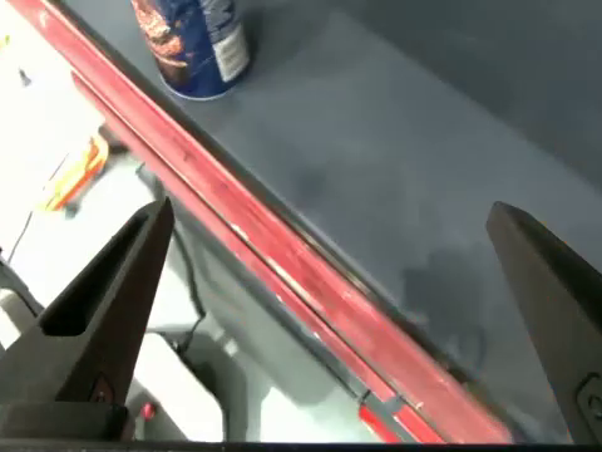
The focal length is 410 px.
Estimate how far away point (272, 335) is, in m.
1.14
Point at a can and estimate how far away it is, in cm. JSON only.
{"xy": [193, 32], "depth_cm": 25.0}
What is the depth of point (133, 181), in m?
1.31
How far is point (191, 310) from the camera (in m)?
1.21
